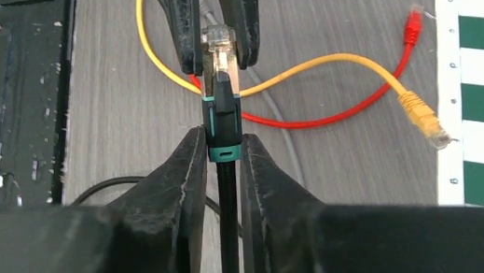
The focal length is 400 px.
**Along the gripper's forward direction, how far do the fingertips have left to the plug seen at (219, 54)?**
0.7 cm

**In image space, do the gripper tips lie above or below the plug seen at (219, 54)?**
below

